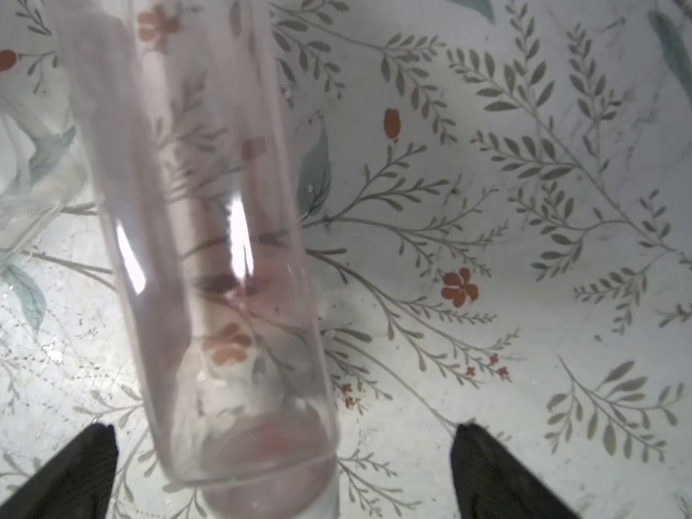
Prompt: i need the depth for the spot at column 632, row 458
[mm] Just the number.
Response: 194

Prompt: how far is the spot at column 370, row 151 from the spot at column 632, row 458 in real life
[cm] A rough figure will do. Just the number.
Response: 17

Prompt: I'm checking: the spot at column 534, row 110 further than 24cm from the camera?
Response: No.

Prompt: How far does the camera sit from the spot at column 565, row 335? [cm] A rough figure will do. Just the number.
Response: 17

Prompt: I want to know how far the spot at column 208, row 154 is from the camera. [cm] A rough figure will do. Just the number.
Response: 13

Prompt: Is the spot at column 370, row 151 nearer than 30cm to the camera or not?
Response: Yes.

